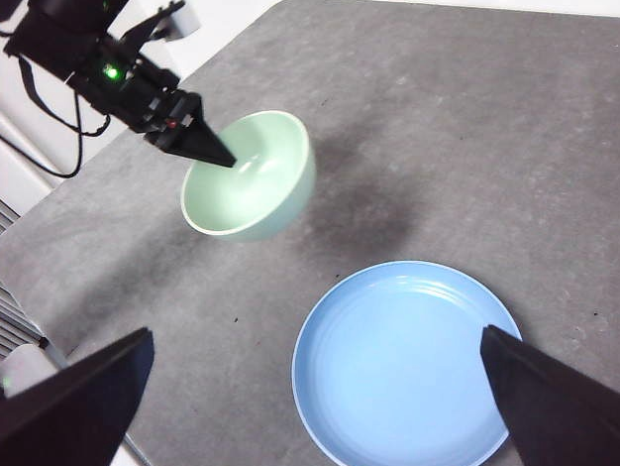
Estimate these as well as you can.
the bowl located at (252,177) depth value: 47.7 cm.
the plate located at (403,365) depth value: 40.0 cm.
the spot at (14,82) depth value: 122.6 cm.
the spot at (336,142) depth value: 62.9 cm.
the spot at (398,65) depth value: 69.4 cm.
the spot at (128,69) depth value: 37.8 cm.
